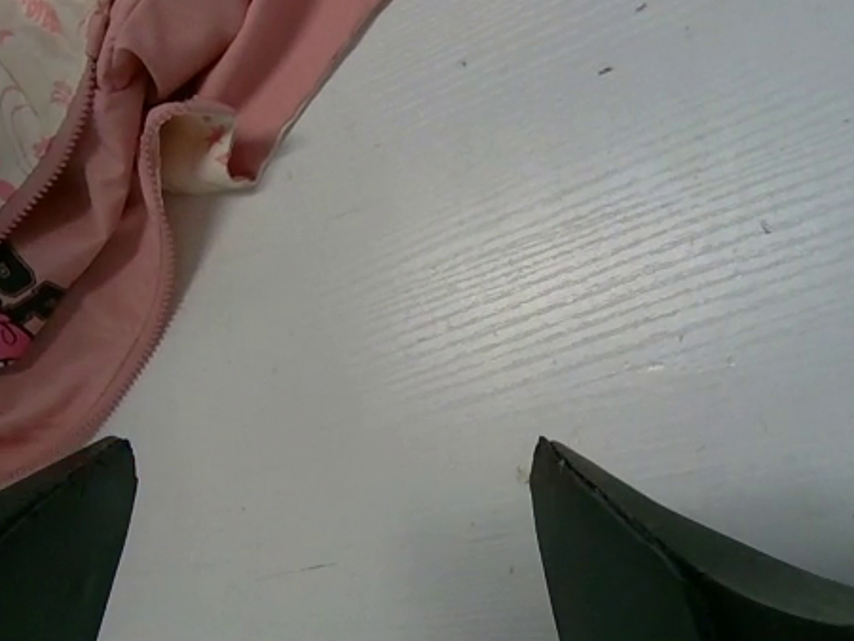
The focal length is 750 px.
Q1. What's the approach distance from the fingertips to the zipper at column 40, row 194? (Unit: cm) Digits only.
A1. 18.2

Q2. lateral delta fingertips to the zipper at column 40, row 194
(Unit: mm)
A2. left: 132

